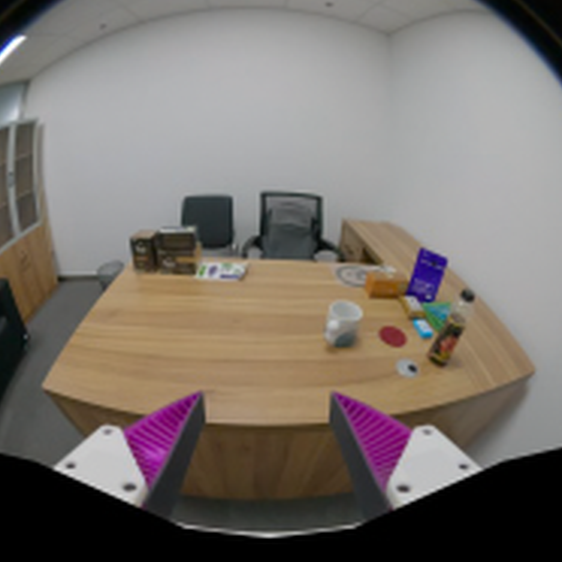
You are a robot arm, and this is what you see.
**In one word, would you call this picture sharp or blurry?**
Blurry

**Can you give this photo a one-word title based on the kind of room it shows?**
Office

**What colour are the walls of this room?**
Plain white

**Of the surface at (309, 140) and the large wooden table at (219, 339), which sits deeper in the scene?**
surface at (309, 140)

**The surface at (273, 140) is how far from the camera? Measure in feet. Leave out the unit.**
5.9

